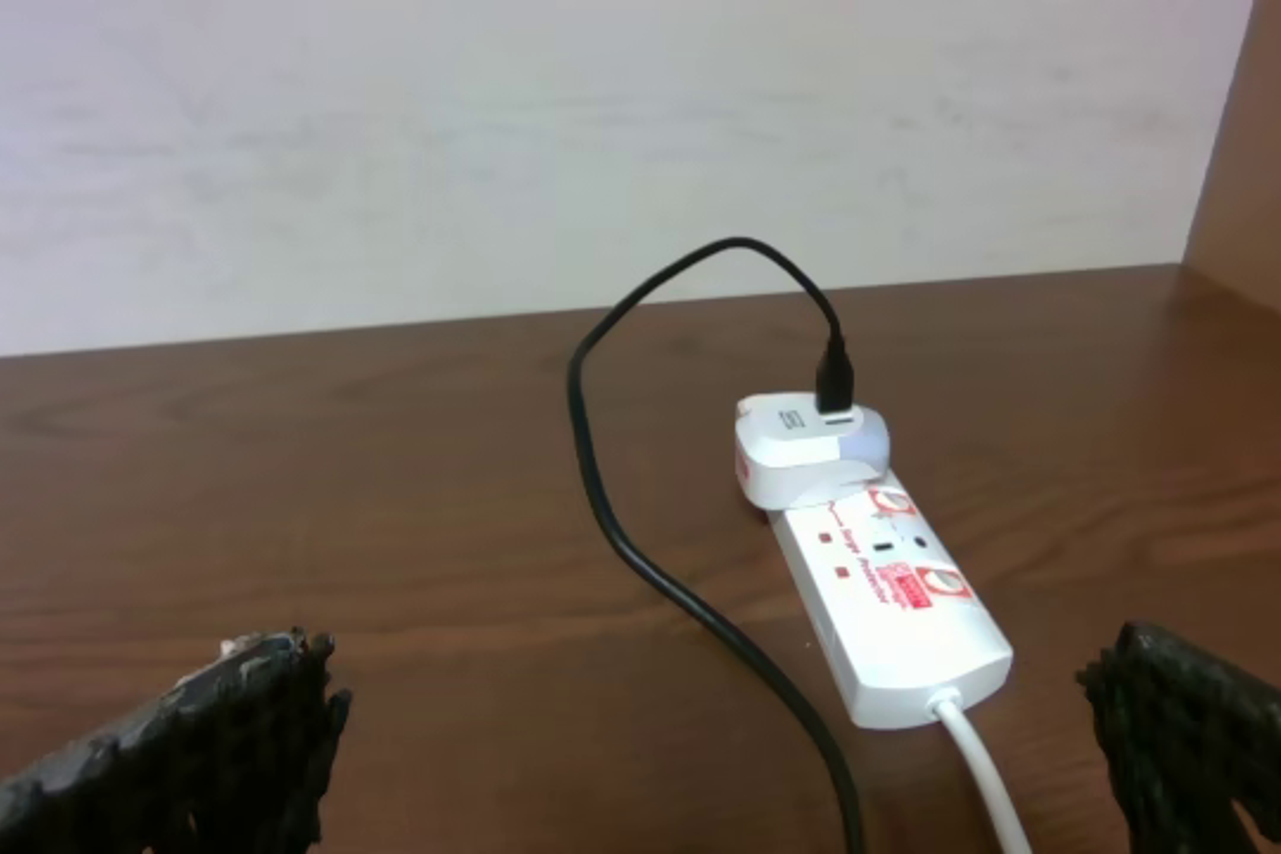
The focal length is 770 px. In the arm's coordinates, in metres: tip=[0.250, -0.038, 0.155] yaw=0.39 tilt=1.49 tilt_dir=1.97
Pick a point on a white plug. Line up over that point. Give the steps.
White plug: pixel (791, 447)
Where the gripper would land: below the image
Gap right in the image ≈ 0.034 m
Gap up in the image ≈ 0.228 m
Image right, in the arm's axes = (cos(yaw), sin(yaw)) = (cos(0.39), sin(0.39)) = (0.925, 0.380)
Image up, in the arm's axes = (-sin(yaw), cos(yaw)) = (-0.380, 0.925)
Move = gap right × image right + gap up × image up = 0.034 × (0.925, 0.380) + 0.228 × (-0.380, 0.925) = (-0.055, 0.224) m
New position = tip + move = (0.250, -0.038) + (-0.055, 0.224) = (0.195, 0.186) m
Distance to move = √((-0.055)² + 0.224²) = 0.231 m
Lined up already (within 0.02 m)? 0.231 ≥ 0.02, so no
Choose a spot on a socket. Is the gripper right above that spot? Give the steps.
Socket: pixel (897, 601)
Where the gripper would land: below the image
Gap right in the image ≈ 0.069 m
Gap up in the image ≈ 0.158 m
Image right, in the arm's axes = (cos(yaw), sin(yaw)) = (cos(0.39), sin(0.39)) = (0.925, 0.380)
Image up, in the arm's axes = (-sin(yaw), cos(yaw)) = (-0.380, 0.925)
Move = gap right × image right + gap up × image up = 0.069 × (0.925, 0.380) + 0.158 × (-0.380, 0.925) = (0.004, 0.172) m
New position = tip + move = (0.250, -0.038) + (0.004, 0.172) = (0.254, 0.134) m
Distance to move = √(0.004² + 0.172²) = 0.172 m
Lined up (within 0.02 m)? 0.172 ≥ 0.02, so no
